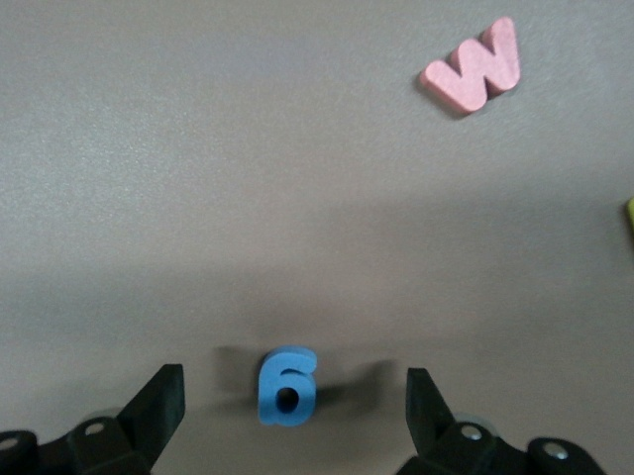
Operator: How much distance separates the camera from pixel (x=350, y=116)?
Robot: It's 0.149 m away.
Operator: At what distance from the camera does pixel (x=543, y=179) appear?
Robot: I'd estimate 0.152 m.
Operator: In terms of distance from the camera, does pixel (x=109, y=457) exceed pixel (x=439, y=411)? Reply YES or NO.
Robot: NO
Operator: Tell me if pixel (x=224, y=43) is nearer to the camera than 0.4 m. Reply YES or NO.
Robot: YES
Operator: What is the depth value of pixel (x=426, y=195)?
Robot: I'd say 0.153 m.
Operator: What's the range from the camera to pixel (x=42, y=114)?
Robot: Close to 0.149 m.
Operator: How much is the distance from pixel (x=109, y=457) to pixel (x=543, y=179)?
Robot: ~0.169 m
Operator: How far is it from pixel (x=350, y=116) over to pixel (x=426, y=195)?
Robot: Straight line: 0.043 m.
